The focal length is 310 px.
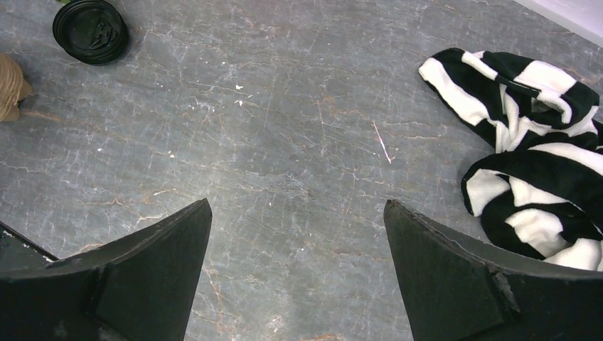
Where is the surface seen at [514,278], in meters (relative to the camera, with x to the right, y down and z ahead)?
(0.042, 0.021, 0.060)

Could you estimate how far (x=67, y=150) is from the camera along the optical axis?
1.494ft

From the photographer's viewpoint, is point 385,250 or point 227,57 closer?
point 385,250

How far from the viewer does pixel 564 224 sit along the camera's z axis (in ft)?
1.246

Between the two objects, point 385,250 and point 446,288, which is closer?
point 446,288

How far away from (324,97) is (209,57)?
0.188 meters

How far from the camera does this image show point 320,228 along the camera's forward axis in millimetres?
443

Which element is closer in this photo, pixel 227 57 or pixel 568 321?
pixel 568 321

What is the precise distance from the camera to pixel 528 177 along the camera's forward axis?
1.251ft

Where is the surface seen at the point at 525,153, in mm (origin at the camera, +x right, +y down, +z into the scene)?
(291, -24, 392)

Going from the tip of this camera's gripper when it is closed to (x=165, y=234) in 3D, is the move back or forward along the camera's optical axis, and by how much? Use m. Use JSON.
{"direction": "back", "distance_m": 0.050}

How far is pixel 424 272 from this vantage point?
103 mm

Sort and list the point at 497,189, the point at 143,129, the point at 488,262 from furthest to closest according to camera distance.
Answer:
the point at 143,129, the point at 497,189, the point at 488,262

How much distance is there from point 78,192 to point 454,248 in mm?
517

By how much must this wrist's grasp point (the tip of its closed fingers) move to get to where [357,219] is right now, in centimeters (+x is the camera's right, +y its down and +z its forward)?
(8.4, 5.3, 29.5)

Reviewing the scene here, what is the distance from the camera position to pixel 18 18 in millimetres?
480

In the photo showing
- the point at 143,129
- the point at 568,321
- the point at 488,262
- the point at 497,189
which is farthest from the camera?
the point at 143,129

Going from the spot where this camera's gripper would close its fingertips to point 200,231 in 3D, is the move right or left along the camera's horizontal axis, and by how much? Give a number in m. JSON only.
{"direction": "left", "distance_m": 0.042}

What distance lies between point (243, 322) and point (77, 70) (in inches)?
17.90

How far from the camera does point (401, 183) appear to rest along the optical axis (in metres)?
0.451

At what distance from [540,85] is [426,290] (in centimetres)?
42.4

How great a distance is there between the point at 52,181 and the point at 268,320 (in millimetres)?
376

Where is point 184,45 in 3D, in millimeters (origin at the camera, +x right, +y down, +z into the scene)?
(-180, -197, 475)

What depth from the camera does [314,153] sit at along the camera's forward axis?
1.497 feet

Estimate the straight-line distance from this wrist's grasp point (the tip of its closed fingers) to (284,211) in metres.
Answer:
0.300

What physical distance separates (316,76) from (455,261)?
1.391 feet

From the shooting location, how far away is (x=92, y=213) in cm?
44.5
